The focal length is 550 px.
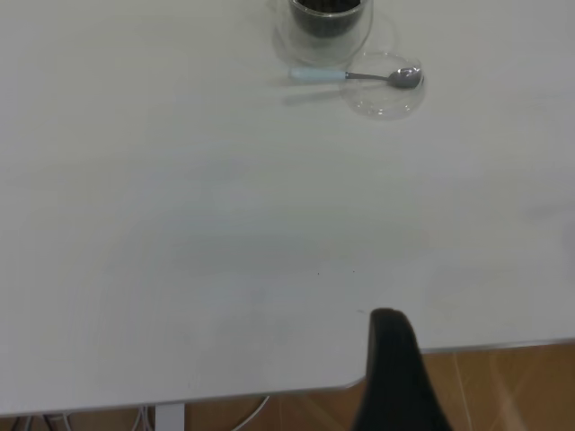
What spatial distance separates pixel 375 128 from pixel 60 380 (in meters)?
0.369

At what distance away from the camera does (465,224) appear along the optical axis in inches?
20.44

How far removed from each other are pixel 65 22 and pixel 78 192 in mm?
214

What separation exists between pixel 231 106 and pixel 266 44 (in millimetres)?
89

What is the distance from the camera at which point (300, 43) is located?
0.605 m

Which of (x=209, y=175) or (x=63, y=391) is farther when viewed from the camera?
(x=209, y=175)

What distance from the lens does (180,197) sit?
52.3cm

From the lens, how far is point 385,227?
0.516m

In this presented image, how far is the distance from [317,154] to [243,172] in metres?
0.076

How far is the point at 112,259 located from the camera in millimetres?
495

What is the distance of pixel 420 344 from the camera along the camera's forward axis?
47.1 centimetres

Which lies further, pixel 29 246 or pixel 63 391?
pixel 29 246

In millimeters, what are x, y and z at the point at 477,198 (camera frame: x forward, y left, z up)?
(531, -176, 22)

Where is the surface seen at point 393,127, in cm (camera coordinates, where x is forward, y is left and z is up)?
(56.3, -10.2, 9.6)

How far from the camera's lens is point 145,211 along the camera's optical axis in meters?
0.516

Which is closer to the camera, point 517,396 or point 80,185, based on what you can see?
point 80,185

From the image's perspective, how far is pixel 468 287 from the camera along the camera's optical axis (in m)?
0.493

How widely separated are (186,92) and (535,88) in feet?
1.204

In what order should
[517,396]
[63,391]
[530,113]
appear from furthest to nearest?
1. [517,396]
2. [530,113]
3. [63,391]

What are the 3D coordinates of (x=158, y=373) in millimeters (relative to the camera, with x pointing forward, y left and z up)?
(455, 111, -125)

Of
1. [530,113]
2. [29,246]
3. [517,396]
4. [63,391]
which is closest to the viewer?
[63,391]

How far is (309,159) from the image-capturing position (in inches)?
21.45

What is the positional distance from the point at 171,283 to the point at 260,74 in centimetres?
24.4
